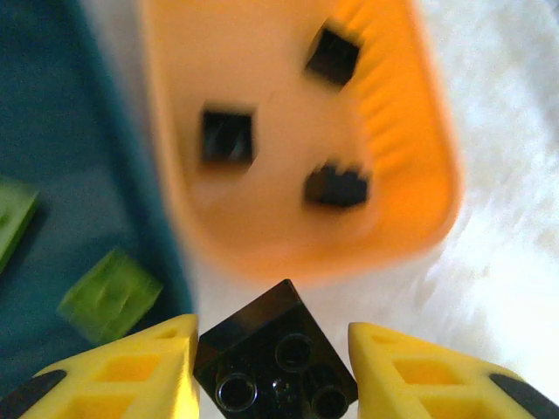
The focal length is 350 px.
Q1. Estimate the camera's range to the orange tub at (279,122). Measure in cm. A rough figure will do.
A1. 23 centimetres

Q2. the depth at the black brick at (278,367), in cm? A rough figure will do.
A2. 8 centimetres

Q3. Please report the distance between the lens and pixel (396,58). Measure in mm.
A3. 223 millimetres

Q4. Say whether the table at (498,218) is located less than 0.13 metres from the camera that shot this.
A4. Nope

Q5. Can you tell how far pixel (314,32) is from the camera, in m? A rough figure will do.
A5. 0.26 metres

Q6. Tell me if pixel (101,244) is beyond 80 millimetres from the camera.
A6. Yep

